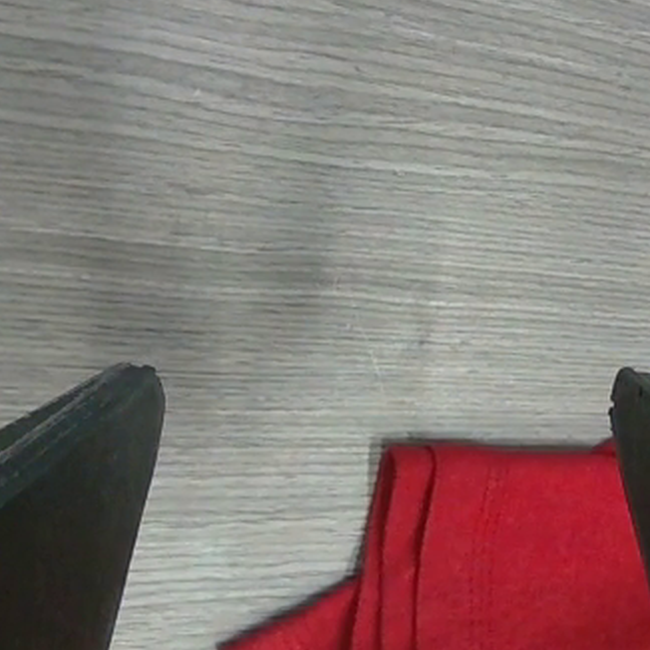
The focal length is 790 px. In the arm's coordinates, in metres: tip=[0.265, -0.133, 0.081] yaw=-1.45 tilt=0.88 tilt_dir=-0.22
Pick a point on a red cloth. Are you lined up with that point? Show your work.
Red cloth: pixel (491, 637)
Spot straight below the gripper: (292, 344)
Gap right in the picture ≈ 0.058 m
Gap up in the picture ≈ -0.091 m
Picture right, in the arm's axes = (cos(yaw), sin(yaw)) = (cos(-1.45), sin(-1.45)) = (0.121, -0.993)
Picture up, in the arm's axes = (-sin(yaw), cos(yaw)) = (0.993, 0.121)
Move = gap right × picture right + gap up × picture up = 0.058 × (0.121, -0.993) + (-0.091) × (0.993, 0.121) = (-0.083, -0.069) m
Goal = tip + move = (0.265, -0.133) + (-0.083, -0.069) = (0.182, -0.202) m
Length of the move = √((-0.083)² + (-0.069)²) = 0.108 m
Lined up (within 0.02 m)? 0.108 ≥ 0.02, so no
